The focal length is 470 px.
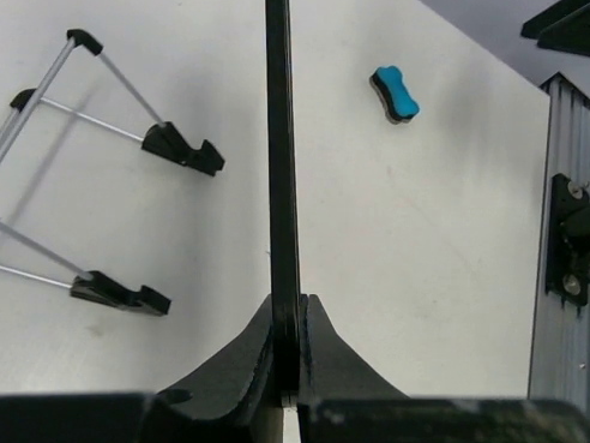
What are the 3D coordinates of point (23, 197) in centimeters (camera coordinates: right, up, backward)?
(-21.6, 1.9, -38.3)

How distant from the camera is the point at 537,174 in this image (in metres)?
0.681

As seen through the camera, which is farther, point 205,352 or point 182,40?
point 182,40

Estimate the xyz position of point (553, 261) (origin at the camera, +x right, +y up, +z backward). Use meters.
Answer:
(0.341, -0.052, -0.604)

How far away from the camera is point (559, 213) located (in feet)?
2.116

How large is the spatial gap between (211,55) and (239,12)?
8.0 centimetres

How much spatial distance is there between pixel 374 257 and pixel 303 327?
399 mm

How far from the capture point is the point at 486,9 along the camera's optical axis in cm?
74.4

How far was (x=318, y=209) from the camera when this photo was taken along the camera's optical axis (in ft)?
1.624

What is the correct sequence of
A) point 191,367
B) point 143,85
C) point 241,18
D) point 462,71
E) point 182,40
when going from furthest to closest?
1. point 462,71
2. point 241,18
3. point 182,40
4. point 143,85
5. point 191,367

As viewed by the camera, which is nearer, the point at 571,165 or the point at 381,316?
the point at 381,316

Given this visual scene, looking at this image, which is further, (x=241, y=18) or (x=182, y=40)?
(x=241, y=18)

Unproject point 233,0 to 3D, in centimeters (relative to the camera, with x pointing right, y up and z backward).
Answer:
(-7.1, 25.5, -56.4)

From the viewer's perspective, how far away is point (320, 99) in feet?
1.834

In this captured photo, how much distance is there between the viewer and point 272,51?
12.5cm

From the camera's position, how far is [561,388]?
539mm

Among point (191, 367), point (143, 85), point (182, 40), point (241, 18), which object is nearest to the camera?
point (191, 367)

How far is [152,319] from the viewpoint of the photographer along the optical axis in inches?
15.12

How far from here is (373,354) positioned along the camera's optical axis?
453mm

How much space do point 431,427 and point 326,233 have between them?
0.456m

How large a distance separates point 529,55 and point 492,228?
36.5 cm

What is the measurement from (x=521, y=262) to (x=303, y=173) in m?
0.313

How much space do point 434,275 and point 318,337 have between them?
449mm
